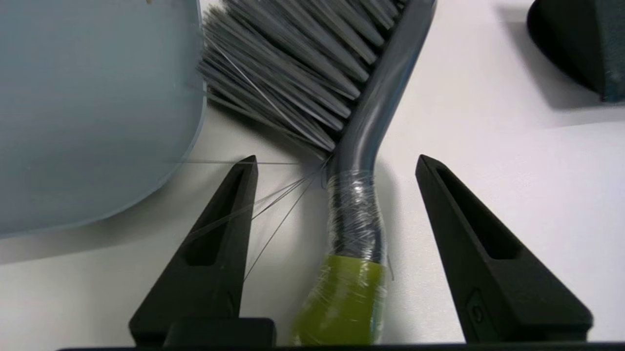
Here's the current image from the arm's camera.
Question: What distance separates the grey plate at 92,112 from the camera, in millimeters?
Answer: 125 millimeters

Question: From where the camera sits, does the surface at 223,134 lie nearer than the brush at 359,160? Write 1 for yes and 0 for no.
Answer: 0

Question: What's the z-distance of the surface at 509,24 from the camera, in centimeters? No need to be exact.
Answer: 20 centimeters

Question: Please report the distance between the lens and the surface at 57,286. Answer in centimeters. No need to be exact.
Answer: 11 centimeters

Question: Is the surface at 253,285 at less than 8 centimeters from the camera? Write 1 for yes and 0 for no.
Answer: 0

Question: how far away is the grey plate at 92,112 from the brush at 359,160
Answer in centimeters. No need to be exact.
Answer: 11 centimeters

